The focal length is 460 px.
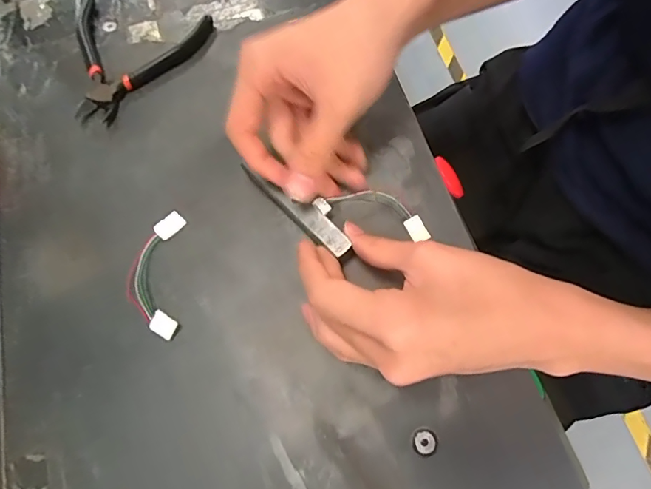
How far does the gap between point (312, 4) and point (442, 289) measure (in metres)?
0.29

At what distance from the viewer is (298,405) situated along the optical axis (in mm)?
264

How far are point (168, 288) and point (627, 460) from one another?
0.87 metres

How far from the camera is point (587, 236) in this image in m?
0.41

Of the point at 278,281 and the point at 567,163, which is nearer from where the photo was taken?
the point at 278,281

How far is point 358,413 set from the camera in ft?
0.85

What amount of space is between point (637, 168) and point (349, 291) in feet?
1.03

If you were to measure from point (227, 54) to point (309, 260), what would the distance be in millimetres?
211

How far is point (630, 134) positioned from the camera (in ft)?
1.22

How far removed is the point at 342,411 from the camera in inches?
10.28

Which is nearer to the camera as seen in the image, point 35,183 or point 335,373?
point 335,373

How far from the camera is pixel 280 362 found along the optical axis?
276mm

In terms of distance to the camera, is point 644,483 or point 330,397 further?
point 644,483

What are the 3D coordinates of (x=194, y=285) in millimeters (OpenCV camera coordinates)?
(-81, 26, 299)

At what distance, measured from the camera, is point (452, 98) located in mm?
528

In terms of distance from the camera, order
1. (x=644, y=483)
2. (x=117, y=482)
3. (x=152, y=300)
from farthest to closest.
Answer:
(x=644, y=483)
(x=152, y=300)
(x=117, y=482)

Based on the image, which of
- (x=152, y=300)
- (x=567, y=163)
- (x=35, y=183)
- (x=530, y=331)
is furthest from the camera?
(x=567, y=163)

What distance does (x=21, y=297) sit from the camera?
0.31m

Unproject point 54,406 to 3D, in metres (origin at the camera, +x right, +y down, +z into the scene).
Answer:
(-0.156, 0.094, 0.283)

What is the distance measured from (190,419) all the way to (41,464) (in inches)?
3.28

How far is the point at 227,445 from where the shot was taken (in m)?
0.26

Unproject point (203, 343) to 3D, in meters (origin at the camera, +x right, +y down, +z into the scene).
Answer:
(-0.072, 0.060, 0.285)

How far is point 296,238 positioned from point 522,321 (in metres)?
0.15
